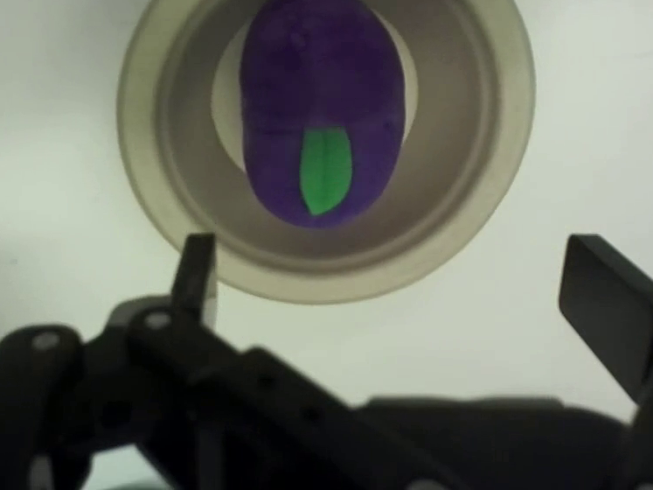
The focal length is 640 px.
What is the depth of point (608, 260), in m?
0.14
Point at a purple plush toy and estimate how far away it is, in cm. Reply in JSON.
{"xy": [321, 62], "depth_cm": 20.2}
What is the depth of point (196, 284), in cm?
12.9
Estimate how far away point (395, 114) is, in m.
0.21
